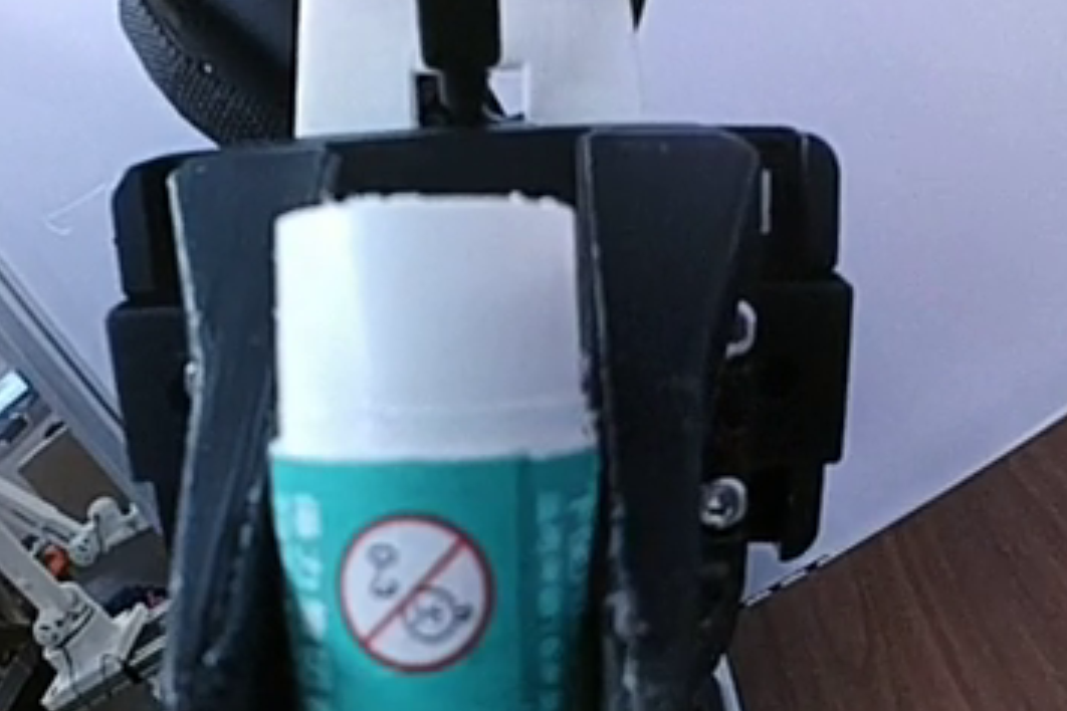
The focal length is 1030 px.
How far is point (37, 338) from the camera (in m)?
0.69
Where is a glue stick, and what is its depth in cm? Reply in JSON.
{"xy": [435, 456], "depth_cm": 6.2}
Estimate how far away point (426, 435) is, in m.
0.06
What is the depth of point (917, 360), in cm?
65.4
